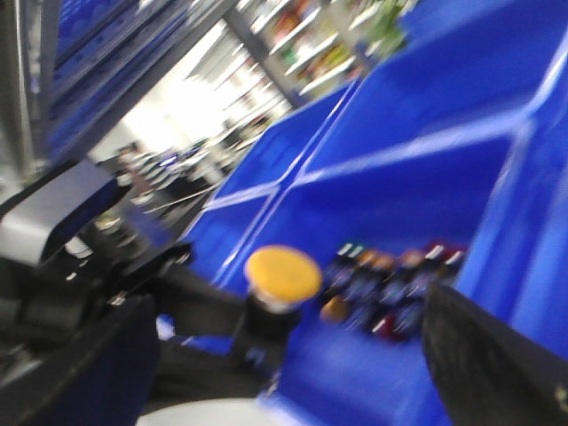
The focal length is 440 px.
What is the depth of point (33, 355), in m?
0.232
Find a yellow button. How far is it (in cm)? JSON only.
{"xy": [280, 271], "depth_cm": 21.6}
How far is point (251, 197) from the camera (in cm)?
87.5
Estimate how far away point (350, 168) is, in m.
0.585
